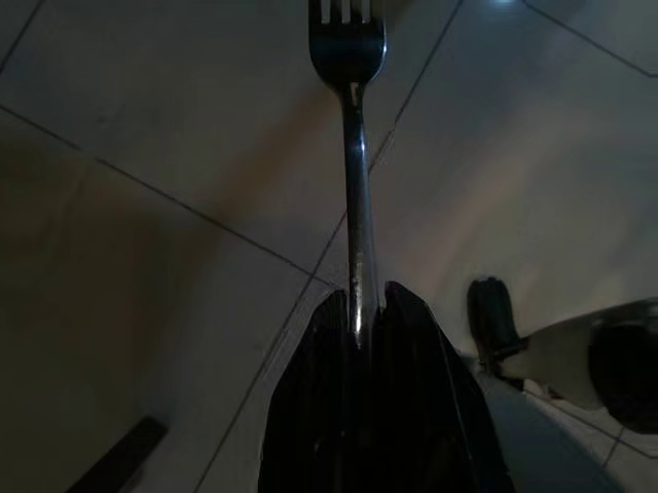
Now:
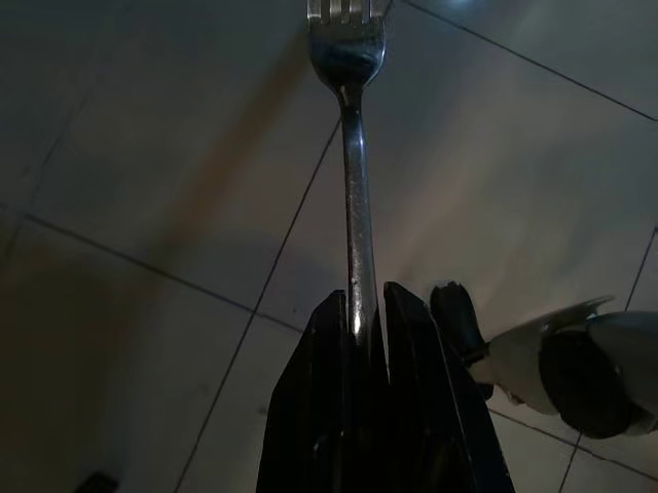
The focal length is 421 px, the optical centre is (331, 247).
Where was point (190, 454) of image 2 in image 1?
[238, 406]
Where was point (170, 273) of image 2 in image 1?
[231, 231]
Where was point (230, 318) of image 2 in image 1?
[288, 279]
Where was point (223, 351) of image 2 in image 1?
[278, 310]
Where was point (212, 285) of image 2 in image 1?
[272, 245]
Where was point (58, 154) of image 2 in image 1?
[133, 107]
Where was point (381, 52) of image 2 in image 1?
moved
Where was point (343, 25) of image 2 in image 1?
moved
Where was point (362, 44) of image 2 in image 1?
moved
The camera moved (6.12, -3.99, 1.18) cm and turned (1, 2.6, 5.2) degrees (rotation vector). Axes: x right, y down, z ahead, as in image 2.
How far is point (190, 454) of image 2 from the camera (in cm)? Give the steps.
Same point in image 1: (238, 406)
Lens distortion: small
Without the rotation = (238, 406) rotated by (-1, -2.6, -5.2) degrees = (233, 425)
Shift in x = 233 - 190 = 43 px
Pixels from centre = 233 - 331 = -98 px
Depth = (focal length * move right - pixels from centre * move ahead) / shift = (421 * 6.12 - (-98) * 1.18) / 43 = (2576.52 - (-115.64)) / 43 = 2692.16 / 43 = 62.6 cm
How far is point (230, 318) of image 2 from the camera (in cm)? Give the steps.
Same point in image 1: (288, 279)
Lens distortion: small
Without the rotation = (288, 279) rotated by (-1, -2.6, -5.2) degrees = (272, 291)
Shift in x = 272 - 230 = 42 px
Pixels from centre = 272 - 331 = -59 px
Depth = (focal length * move right - pixels from centre * move ahead) / shift = (421 * 6.12 - (-59) * 1.18) / 42 = (2576.52 - (-69.62)) / 42 = 2646.14 / 42 = 63.0 cm
